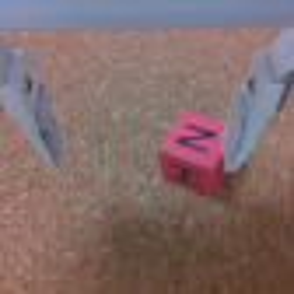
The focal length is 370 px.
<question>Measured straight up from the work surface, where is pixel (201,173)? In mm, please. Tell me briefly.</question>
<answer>Measured up from the work surface, pixel (201,173) is at 26 millimetres.</answer>
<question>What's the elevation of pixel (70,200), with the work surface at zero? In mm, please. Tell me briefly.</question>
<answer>Pixel (70,200) is 0 millimetres above the work surface.</answer>
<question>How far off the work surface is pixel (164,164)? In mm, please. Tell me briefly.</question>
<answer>Relative to the work surface, the height of pixel (164,164) is 20 millimetres.</answer>
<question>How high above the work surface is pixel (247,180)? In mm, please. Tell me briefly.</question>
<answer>Pixel (247,180) is 0 millimetres above the work surface.</answer>
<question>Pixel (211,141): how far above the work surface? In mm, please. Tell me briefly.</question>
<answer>Measured up from the work surface, pixel (211,141) is at 35 millimetres.</answer>
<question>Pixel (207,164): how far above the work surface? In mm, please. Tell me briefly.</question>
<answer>Measured up from the work surface, pixel (207,164) is at 35 millimetres.</answer>
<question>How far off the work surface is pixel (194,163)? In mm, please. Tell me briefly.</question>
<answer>Relative to the work surface, the height of pixel (194,163) is 33 millimetres.</answer>
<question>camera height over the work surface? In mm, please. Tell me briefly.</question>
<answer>The camera is 214 millimetres above the work surface.</answer>
